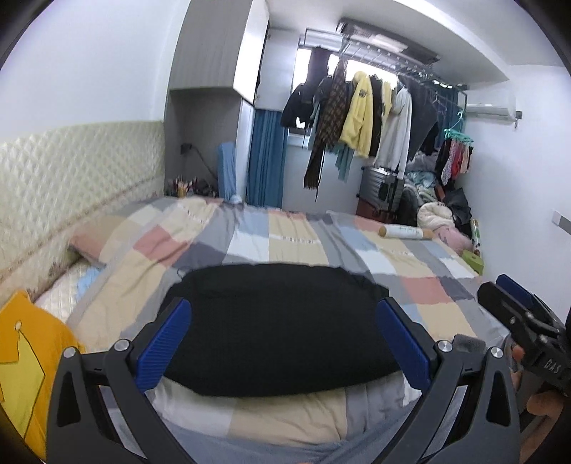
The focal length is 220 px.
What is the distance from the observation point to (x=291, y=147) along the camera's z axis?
234.9 cm

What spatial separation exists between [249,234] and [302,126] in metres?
1.651

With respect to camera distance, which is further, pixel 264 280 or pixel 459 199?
pixel 459 199

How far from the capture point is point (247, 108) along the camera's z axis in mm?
1647

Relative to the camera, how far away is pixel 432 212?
181.2cm

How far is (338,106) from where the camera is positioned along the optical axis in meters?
1.304

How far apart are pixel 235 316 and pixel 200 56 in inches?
57.72

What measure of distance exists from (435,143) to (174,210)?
251.6 cm

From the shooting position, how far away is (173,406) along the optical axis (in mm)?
273

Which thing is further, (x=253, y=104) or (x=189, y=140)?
(x=253, y=104)

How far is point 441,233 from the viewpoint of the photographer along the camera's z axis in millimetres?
1657

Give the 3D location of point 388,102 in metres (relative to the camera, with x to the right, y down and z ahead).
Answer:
(0.810, -1.010, 1.310)

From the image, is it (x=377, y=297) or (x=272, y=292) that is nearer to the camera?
(x=272, y=292)

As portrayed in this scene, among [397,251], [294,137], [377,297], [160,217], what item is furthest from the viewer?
[294,137]

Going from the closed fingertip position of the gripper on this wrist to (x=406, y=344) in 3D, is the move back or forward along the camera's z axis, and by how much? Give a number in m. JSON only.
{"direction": "back", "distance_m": 0.059}

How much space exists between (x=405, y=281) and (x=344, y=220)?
1.844ft

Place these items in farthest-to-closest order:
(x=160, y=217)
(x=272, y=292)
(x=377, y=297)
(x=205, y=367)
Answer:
(x=160, y=217)
(x=377, y=297)
(x=272, y=292)
(x=205, y=367)

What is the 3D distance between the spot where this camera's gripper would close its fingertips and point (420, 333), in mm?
83

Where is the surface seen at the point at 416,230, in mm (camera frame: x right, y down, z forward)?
(806, -30, 1142)

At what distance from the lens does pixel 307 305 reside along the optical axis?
0.379 m

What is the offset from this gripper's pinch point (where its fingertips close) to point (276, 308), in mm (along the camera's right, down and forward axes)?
(-10, 92, 233)

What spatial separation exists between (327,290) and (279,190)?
2169mm

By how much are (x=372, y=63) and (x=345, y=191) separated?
1.626 m

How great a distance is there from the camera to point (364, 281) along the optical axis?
52.7 centimetres

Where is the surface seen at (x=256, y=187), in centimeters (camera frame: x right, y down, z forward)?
(-28.6, -53.3, 241.3)

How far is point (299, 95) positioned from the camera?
5.064 ft

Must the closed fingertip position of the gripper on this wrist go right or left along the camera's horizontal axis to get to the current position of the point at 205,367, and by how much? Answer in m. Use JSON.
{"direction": "left", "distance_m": 0.123}
